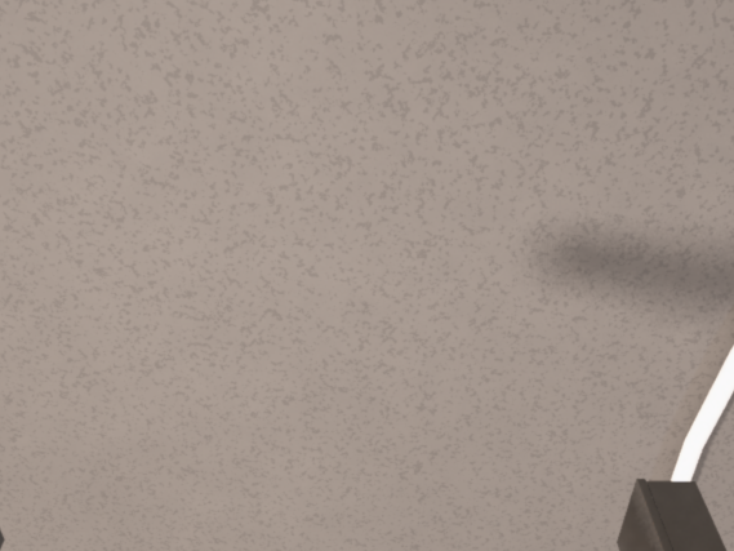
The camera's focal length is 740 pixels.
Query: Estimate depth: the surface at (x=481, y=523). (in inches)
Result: Around 12 inches.
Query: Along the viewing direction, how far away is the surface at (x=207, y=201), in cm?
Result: About 22 centimetres from the camera.
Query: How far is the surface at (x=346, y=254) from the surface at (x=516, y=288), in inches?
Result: About 2 inches, straight-line.
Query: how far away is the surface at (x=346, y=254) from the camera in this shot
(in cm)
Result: Maybe 23 centimetres.
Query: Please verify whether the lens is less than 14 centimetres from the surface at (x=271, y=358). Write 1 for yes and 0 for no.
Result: 0
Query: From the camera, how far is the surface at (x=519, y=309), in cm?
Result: Roughly 24 centimetres.
